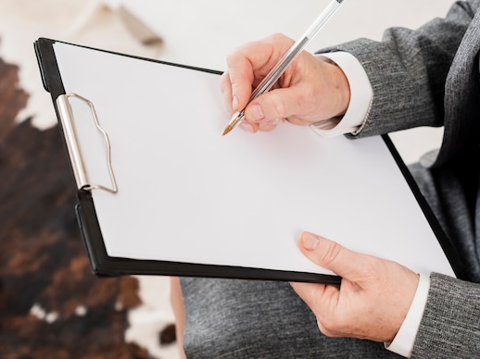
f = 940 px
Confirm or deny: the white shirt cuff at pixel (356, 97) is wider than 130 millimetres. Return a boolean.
False
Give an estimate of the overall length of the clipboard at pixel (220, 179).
299 millimetres
